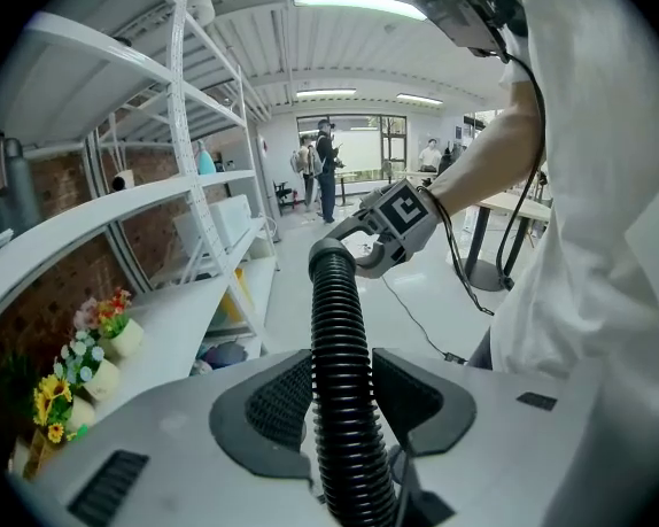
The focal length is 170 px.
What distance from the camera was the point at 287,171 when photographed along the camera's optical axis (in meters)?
4.631

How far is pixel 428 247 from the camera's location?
1910mm

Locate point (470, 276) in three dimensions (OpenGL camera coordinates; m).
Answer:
(1.261, -0.114, -1.288)

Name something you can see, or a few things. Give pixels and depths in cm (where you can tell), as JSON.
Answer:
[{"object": "red-brown brick wall", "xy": [32, 299]}, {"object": "bright window", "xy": [358, 140]}, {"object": "hose", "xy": [336, 307], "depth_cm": 12.1}, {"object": "white strip light", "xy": [353, 2]}]

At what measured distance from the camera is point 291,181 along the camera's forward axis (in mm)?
4761

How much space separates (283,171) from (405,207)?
532.2 centimetres

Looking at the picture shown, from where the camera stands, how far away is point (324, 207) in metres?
2.814

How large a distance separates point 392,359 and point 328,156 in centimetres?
287.6

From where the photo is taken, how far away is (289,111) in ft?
13.114

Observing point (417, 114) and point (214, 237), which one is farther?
point (417, 114)

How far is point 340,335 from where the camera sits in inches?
4.25

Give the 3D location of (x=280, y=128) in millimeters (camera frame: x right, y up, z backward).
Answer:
(-1412, 3801, -4094)

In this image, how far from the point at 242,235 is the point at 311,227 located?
189.6 cm

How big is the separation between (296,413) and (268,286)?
1354 millimetres

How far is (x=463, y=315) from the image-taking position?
101.8cm

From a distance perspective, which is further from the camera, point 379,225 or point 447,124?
point 447,124

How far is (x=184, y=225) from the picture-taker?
77.4 cm

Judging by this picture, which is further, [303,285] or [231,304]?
[303,285]
